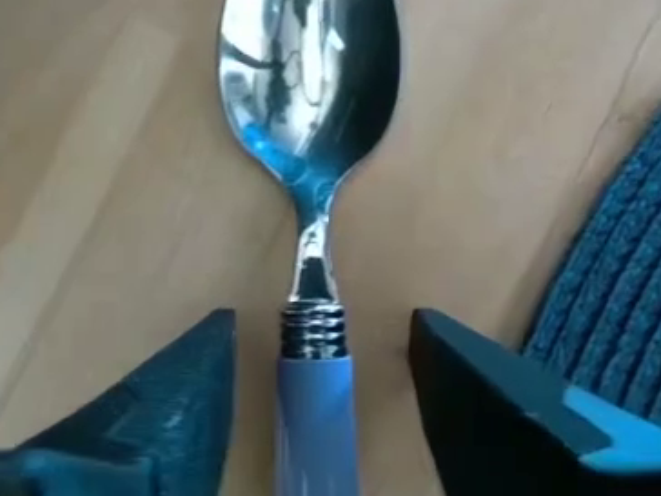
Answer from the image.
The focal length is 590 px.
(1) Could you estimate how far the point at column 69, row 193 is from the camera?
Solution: 11.0 centimetres
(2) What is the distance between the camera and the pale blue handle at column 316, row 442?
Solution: 10.2 centimetres
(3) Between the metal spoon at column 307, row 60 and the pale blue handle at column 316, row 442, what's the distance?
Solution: 6.8 centimetres
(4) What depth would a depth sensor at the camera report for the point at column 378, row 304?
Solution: 11.2 centimetres
